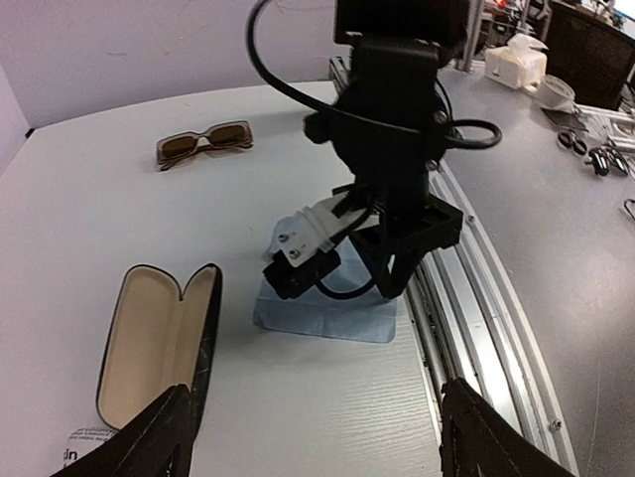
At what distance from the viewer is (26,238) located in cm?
38.4

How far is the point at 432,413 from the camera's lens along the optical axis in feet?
0.269

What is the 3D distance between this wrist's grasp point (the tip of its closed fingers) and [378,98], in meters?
0.126

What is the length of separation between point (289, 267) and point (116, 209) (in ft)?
1.018

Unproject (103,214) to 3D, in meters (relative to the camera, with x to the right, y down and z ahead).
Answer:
(-0.281, -0.026, 0.407)

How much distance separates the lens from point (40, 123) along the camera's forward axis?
62.8cm

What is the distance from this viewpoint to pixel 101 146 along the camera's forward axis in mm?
520

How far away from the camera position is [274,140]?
495 mm

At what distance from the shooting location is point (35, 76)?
1.771ft

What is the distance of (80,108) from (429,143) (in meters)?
0.799

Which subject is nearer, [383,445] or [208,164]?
[383,445]

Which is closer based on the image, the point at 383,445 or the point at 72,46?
the point at 383,445

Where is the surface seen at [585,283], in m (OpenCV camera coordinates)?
(0.328, 0.060, 0.304)

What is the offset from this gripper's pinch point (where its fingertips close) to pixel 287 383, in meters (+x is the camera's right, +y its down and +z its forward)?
(-0.018, 0.075, 0.177)

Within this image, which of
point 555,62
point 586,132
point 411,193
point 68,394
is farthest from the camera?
point 555,62

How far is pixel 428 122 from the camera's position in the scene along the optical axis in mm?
142

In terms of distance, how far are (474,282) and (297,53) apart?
555 mm

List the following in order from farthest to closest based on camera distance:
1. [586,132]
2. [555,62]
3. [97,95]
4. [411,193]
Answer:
[555,62], [97,95], [586,132], [411,193]

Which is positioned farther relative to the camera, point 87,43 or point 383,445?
point 87,43

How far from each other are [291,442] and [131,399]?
0.137 m

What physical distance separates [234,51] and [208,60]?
0.186 ft

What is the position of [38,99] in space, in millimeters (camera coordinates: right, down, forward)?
(-641, -316, 583)

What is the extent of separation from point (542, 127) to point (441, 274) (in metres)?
0.441

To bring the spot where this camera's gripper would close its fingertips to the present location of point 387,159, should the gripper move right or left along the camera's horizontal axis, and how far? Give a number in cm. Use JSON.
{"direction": "right", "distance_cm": 3.8}

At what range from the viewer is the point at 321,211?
0.241 meters

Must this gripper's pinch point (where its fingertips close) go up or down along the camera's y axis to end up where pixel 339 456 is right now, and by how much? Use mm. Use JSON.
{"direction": "down", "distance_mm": 124}

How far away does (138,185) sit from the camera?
1.453 feet
